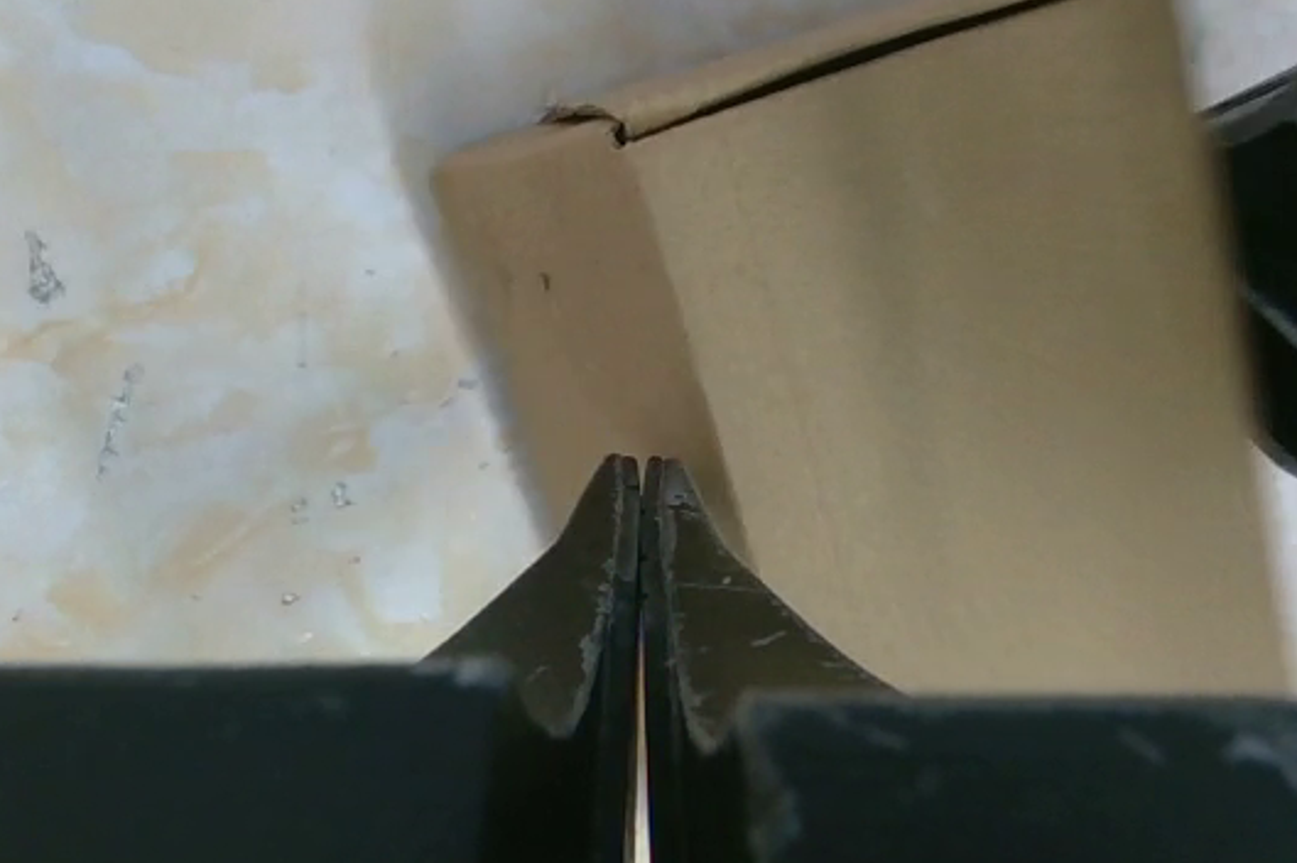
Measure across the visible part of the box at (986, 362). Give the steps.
Physical span ~ 11.5 cm
Endpoints: (532, 466), (1233, 307)
Span in pixels = sqrt((1233 - 532)**2 + (466 - 307)**2) = 719 px
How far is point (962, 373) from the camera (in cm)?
13.7
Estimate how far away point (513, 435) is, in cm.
18.9
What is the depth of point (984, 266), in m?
0.138
